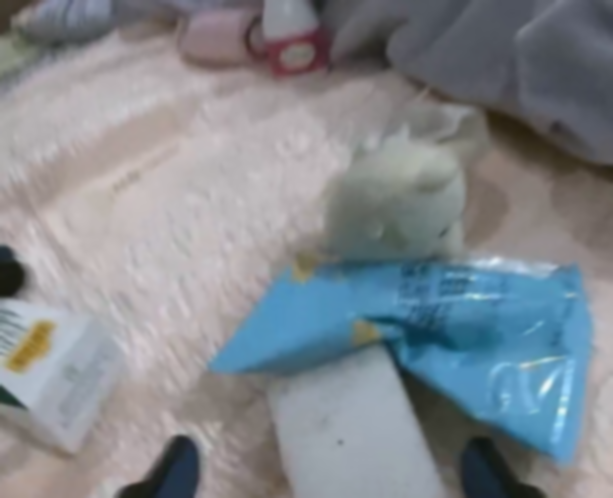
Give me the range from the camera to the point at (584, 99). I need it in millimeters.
Around 148 mm

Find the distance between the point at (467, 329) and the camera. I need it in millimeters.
Around 120 mm

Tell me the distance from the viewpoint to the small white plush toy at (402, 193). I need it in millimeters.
Around 147 mm

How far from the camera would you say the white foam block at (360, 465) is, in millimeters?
Around 100 mm

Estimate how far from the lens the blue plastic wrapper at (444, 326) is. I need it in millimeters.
Around 122 mm

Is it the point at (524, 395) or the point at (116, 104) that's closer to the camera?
The point at (524, 395)

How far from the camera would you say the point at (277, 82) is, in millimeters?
Around 353 mm

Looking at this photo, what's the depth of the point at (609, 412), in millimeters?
Around 110 mm

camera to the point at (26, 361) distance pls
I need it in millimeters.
Around 134 mm

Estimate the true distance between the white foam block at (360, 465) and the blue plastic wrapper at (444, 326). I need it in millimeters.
Around 48 mm

